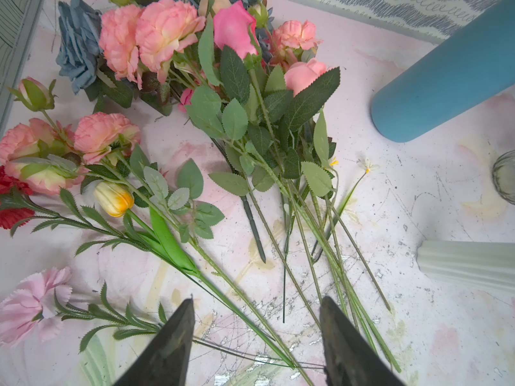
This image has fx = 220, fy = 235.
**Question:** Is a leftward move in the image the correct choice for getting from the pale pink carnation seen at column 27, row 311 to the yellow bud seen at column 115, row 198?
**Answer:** no

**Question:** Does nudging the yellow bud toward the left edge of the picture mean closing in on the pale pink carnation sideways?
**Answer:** yes

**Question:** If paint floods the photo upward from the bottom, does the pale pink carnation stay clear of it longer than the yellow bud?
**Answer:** no

